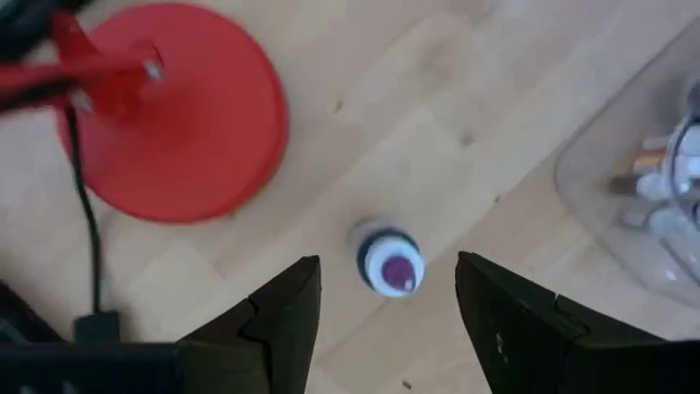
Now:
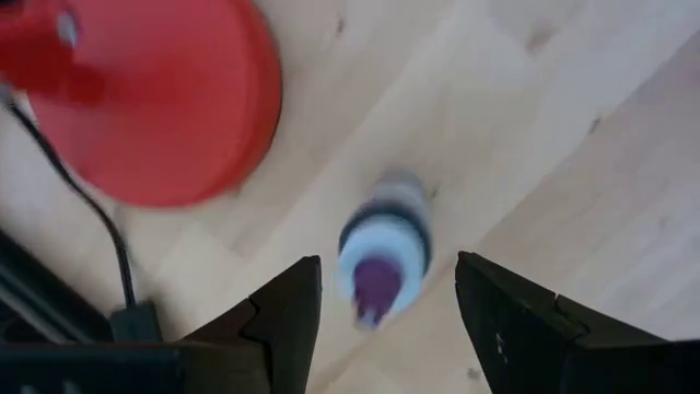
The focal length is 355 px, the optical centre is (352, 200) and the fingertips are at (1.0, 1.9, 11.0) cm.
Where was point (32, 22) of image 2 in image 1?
[116, 61]
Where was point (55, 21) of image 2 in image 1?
[145, 64]
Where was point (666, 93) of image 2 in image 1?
[538, 185]
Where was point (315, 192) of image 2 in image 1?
[301, 224]
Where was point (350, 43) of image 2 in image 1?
[344, 118]
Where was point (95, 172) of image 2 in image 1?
[108, 182]
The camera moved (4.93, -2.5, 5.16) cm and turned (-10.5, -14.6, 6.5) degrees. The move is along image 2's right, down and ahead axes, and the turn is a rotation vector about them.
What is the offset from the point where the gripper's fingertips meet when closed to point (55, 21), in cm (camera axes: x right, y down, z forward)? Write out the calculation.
Same point in image 1: (145, 64)
Lens distortion: small
Corrected for the turn = (145, 64) rotated by (10.5, 14.6, -6.5) degrees = (225, 23)
Disparity in x = 225 − 55 = 170 px
Pixels from centre = 225 − 352 = -127 px
Depth = (focal length × move right − pixels from centre × move ahead) ÷ disparity = (355 × 4.93 − (-127) × 5.16) ÷ 170 = (1750.15 − (-655.32)) ÷ 170 = 2405.47 ÷ 170 = 14.1 cm
Right of the camera ≈ -12.0 cm
Down from the camera ≈ -7.2 cm
Offset = (right, down, depth) − fingertips = (-12.0, -7.2, 14.1) − (1.0, 1.9, 11.0) = (-13.0, -9.1, 3.1) cm
Between the fingers? no
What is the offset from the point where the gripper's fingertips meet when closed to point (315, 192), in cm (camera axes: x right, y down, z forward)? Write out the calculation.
Same point in image 1: (301, 224)
Lens distortion: small
Corrected for the turn = (301, 224) rotated by (10.5, 14.6, -6.5) degrees = (391, 159)
Disparity in x = 391 − 315 = 76 px
Pixels from centre = 391 − 352 = 39 px
Depth = (focal length × move right − pixels from centre × move ahead) ÷ disparity = (355 × 4.93 − 39 × 5.16) ÷ 76 = (1750.15 − 201.24) ÷ 76 = 1548.91 ÷ 76 = 20.4 cm
Right of the camera = (x − centre x) × depth ÷ focal length = (315 − 352) × 20.4 ÷ 355 = -2.1 cm
Down from the camera = (y − centre y) × depth ÷ focal length = (192 − 200) × 20.4 ÷ 355 = -0.5 cm
Offset = (right, down, depth) − fingertips = (-2.1, -0.5, 20.4) − (1.0, 1.9, 11.0) = (-3.1, -2.4, 9.4) cm
Between the fingers? no
